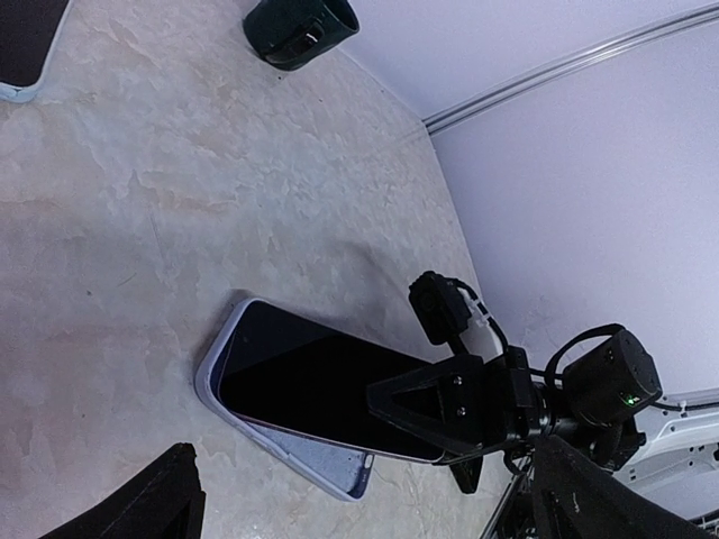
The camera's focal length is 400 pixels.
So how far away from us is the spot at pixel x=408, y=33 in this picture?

58.3cm

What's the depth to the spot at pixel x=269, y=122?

32.3cm

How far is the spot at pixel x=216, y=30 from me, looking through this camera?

29.5cm

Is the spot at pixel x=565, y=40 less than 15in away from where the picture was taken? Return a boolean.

False

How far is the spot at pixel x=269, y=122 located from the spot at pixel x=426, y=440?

27.8cm

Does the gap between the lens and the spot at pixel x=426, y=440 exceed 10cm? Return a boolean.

True

